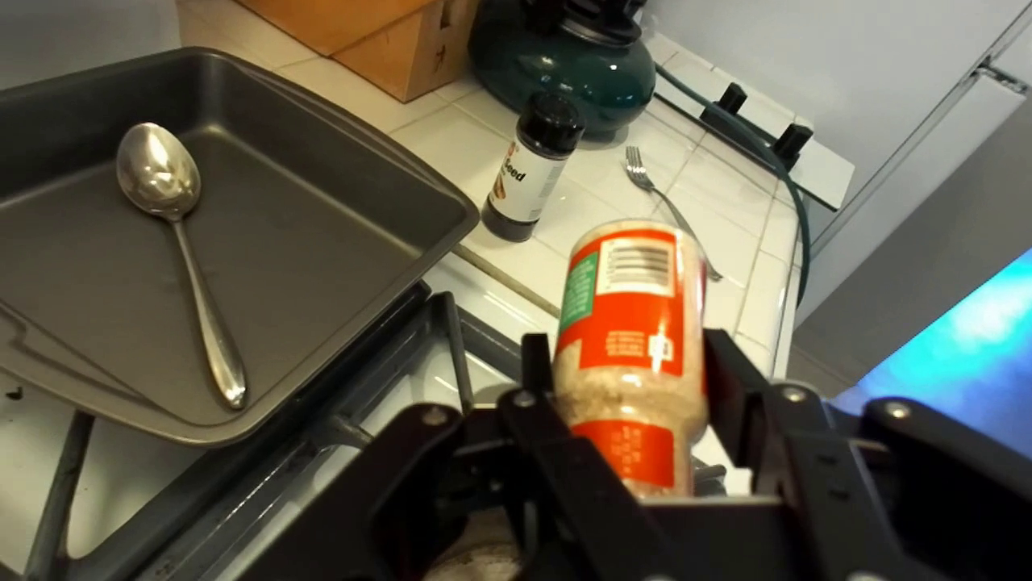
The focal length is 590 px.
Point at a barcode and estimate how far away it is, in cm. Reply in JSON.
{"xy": [635, 269], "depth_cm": 15.7}
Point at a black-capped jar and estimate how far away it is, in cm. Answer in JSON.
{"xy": [550, 126], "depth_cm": 39.9}
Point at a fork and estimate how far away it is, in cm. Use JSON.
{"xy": [635, 168], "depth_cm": 61.8}
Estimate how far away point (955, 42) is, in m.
0.826
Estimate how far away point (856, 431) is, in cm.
12.1
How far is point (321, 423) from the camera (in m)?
0.296
